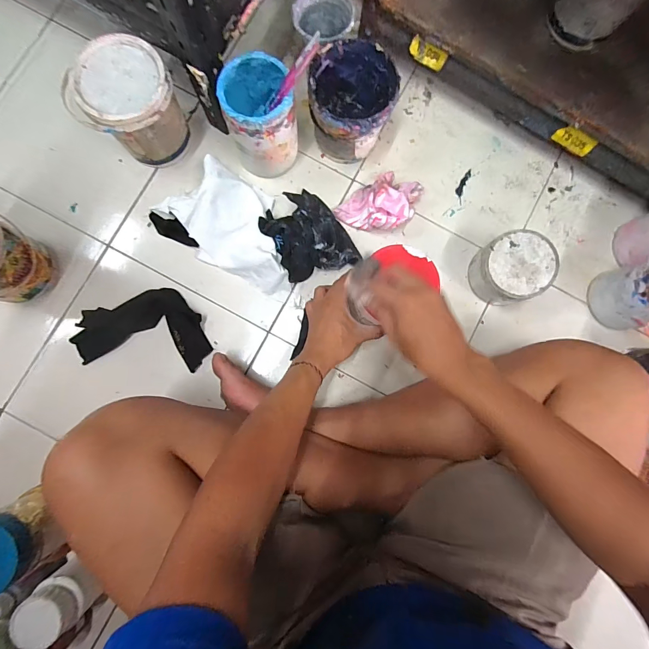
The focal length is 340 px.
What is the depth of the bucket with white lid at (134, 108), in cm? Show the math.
Edges: (70, 67), (187, 146)
Actual size ~ 21.3 cm
Size in the image = sqrt((187 - 70)**2 + (146 - 67)**2) = 141 px
Distance = focal length * actual size / size in the image = 340 * 21.3 / 141 = 51.4 cm
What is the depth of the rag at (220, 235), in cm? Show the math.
Edges: (164, 200), (290, 289)
Actual size ~ 24.4 cm
Size in the image = sqrt((290 - 164)**2 + (289 - 200)**2) = 154 px
Distance = focal length * actual size / size in the image = 340 * 24.4 / 154 = 53.9 cm
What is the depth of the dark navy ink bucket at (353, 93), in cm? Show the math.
Edges: (353, 38), (353, 163)
Actual size ~ 19.7 cm
Size in the image = 163 - 38 = 125 px
Distance = focal length * actual size / size in the image = 340 * 19.7 / 125 = 53.6 cm
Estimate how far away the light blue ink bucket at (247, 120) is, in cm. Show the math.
Edges: (243, 54), (279, 176)
Actual size ~ 19.4 cm
Size in the image = sqrt((279 - 243)**2 + (176 - 54)**2) = 127 px
Distance = focal length * actual size / size in the image = 340 * 19.4 / 127 = 51.9 cm
